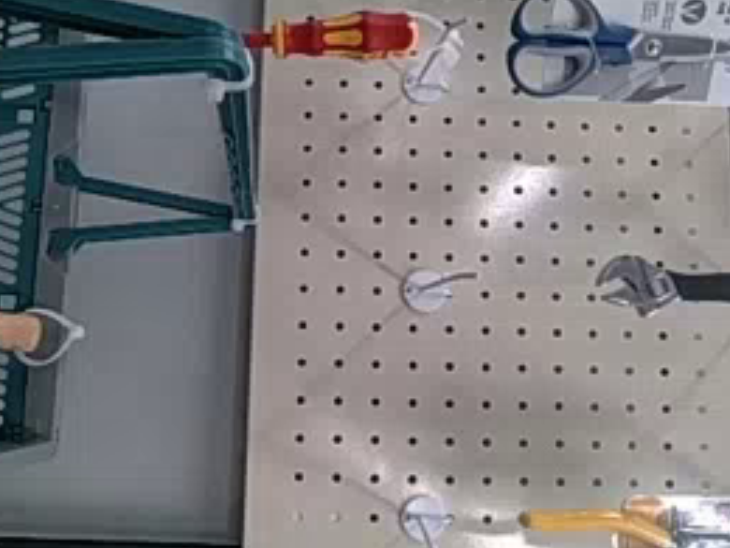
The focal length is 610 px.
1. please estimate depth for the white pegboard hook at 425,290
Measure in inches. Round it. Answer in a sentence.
The distance from the camera to the white pegboard hook at 425,290 is 19in.
